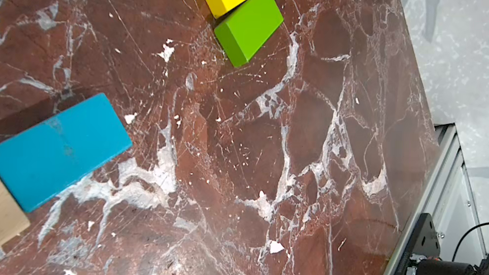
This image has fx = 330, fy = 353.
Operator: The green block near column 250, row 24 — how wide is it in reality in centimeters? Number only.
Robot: 3.1
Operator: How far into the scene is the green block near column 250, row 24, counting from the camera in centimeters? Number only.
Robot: 24.4
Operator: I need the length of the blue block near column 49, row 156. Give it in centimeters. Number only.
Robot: 5.9
